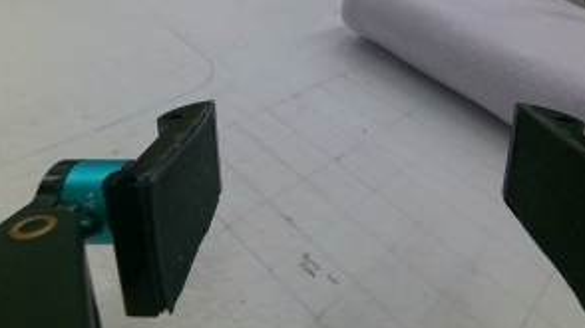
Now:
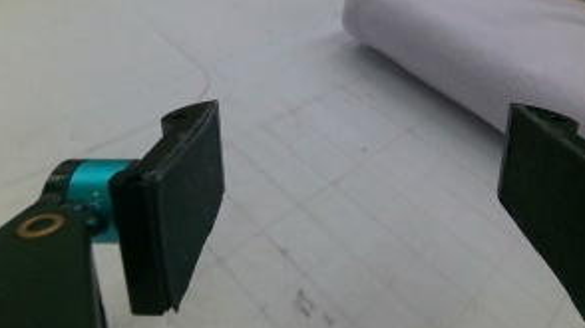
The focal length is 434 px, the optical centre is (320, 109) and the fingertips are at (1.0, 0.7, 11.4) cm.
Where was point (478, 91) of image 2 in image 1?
[472, 74]
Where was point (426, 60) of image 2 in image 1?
[423, 48]
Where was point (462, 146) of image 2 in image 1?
[459, 128]
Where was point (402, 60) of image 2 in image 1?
[400, 51]
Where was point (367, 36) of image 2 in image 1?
[365, 28]
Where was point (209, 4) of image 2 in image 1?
[213, 1]
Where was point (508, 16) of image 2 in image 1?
[500, 10]
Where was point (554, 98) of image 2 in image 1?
[545, 78]
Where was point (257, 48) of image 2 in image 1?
[260, 40]
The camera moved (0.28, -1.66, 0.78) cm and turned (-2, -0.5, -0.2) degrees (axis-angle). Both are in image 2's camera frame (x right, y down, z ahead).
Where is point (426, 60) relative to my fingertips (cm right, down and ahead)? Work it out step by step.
In image 1: (423, 48)
Lens distortion: small
Without the rotation = (423, 48) rotated by (2, 0.5, 0.2) degrees = (428, 33)
Disparity in y = 33 - 60 = -27 px
Pixels from centre = 33 - 109 = -76 px
Depth = (focal length * move down - pixels from centre * move ahead) / disparity = (434 * (-1.66) - (-76) * 0.78) / (-27) = (-720.44 - (-59.28)) / (-27) = -661.16 / (-27) = 24.5 cm
Right of the camera = (x - centre x) * depth / focal length = (426 - 320) * 24.5 / 434 = 6.0 cm
Down from the camera = (y - centre y) * depth / focal length = (60 - 109) * 24.5 / 434 = -2.8 cm
Offset = (right, down, depth) - fingertips = (6.0, -2.8, 24.5) - (1.0, 0.7, 11.4) = (5.0, -3.5, 13.1) cm
Between the fingers? no
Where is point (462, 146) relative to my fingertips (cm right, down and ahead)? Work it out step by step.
In image 1: (459, 128)
Lens distortion: small
Without the rotation = (459, 128) rotated by (2, 0.5, 0.2) degrees = (463, 113)
Disparity in y = 113 - 146 = -33 px
Pixels from centre = 113 - 109 = 4 px
Depth = (focal length * move down - pixels from centre * move ahead) / disparity = (434 * (-1.66) - 4 * 0.78) / (-33) = (-720.44 - 3.12) / (-33) = -723.56 / (-33) = 21.9 cm
Right of the camera = (x - centre x) * depth / focal length = (462 - 320) * 21.9 / 434 = 7.2 cm
Down from the camera = (y - centre y) * depth / focal length = (146 - 109) * 21.9 / 434 = 1.9 cm
Offset = (right, down, depth) - fingertips = (7.2, 1.9, 21.9) - (1.0, 0.7, 11.4) = (6.2, 1.2, 10.5) cm
Between the fingers? no
